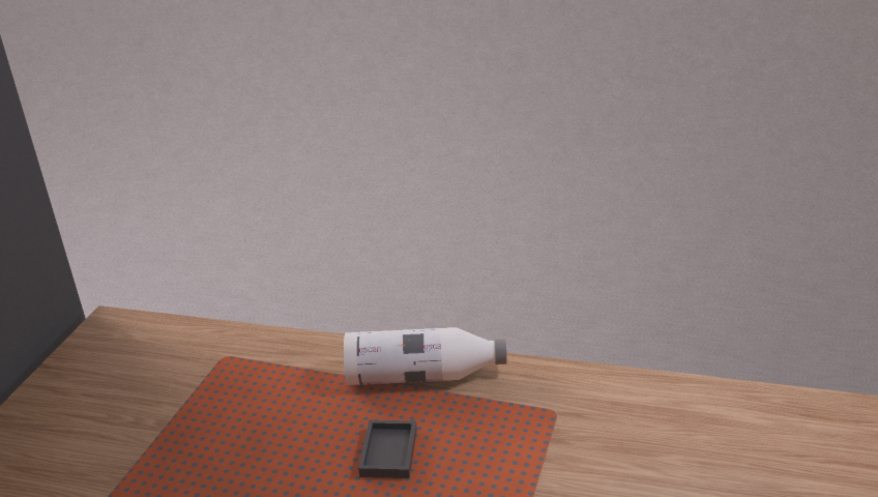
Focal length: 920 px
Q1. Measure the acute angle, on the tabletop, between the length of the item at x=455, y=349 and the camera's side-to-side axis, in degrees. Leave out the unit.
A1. 1

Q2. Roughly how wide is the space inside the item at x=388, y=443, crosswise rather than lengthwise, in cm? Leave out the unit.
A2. 4

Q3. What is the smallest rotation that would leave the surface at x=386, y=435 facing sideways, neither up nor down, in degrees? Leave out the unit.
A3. 90

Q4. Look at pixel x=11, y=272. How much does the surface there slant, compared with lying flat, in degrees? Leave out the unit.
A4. 90

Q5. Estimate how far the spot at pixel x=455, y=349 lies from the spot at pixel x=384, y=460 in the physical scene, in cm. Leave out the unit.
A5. 15

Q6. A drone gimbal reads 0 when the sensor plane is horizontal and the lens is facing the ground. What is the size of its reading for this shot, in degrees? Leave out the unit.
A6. 59

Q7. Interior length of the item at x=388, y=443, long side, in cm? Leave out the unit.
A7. 6

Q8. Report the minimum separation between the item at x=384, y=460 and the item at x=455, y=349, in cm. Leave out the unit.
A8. 6

